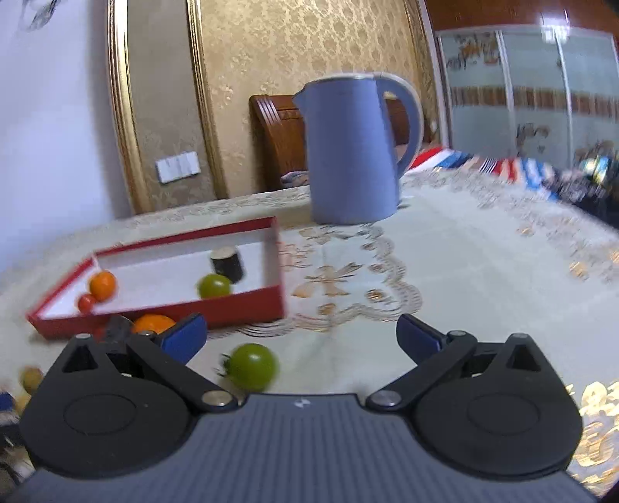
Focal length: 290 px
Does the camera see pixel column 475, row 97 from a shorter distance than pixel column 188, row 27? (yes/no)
no
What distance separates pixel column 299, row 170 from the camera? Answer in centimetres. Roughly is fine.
132 cm
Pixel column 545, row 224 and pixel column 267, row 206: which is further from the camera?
pixel column 267, row 206
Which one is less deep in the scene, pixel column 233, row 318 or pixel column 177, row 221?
pixel column 233, row 318
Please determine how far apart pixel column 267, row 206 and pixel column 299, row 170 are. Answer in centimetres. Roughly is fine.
77 cm
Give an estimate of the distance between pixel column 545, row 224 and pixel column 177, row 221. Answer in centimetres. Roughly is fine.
71 cm
